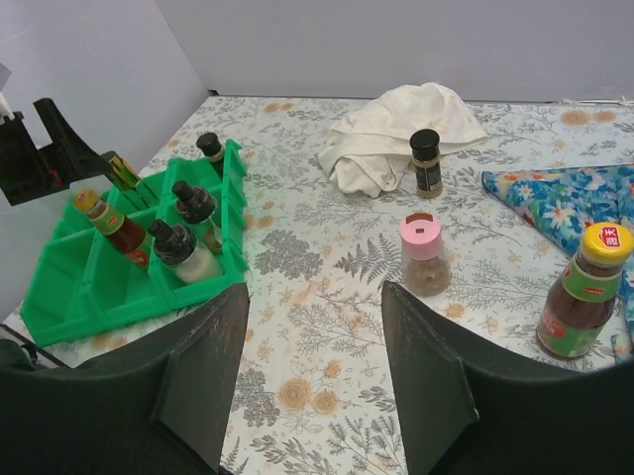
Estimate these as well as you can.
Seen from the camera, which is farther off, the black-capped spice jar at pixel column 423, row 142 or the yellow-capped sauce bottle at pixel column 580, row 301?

Farther: the black-capped spice jar

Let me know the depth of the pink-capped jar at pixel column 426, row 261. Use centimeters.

Looks like 46.1 cm.

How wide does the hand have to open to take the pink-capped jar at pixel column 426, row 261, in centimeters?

I'd put it at 5.0 cm.

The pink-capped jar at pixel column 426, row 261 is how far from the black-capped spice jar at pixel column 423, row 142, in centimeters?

Somewhere around 17.8 cm.

